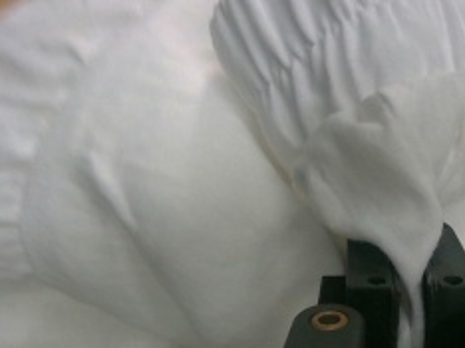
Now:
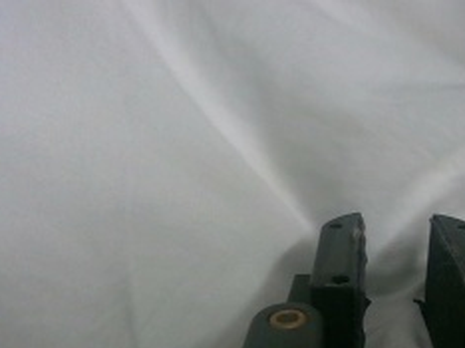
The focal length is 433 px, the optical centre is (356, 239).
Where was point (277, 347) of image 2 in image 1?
on the gripper
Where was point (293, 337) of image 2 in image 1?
on the gripper
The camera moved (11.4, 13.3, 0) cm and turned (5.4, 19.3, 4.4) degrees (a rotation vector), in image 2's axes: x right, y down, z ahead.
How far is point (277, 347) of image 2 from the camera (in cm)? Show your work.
Match in image 1: it moves with the camera, so can't triangulate
Depth by eye ~ 6.5 cm
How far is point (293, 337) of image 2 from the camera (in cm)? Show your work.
Match in image 1: it moves with the camera, so can't triangulate
Depth by eye ~ 6.8 cm
